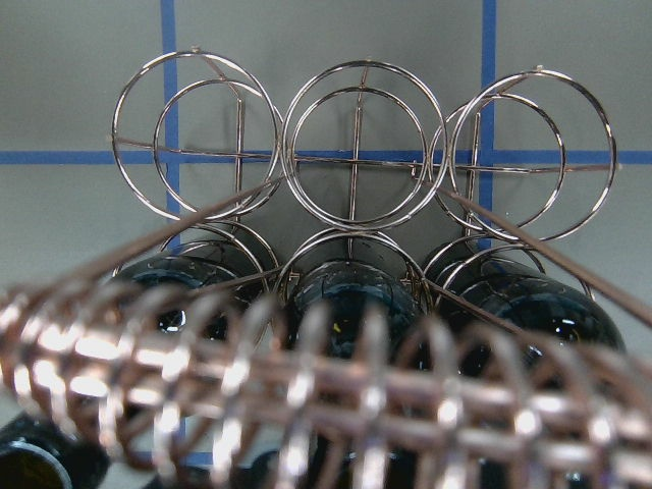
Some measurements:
camera-to-blurred coiled handle located at [307, 398] distance	10.9 centimetres
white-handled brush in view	No
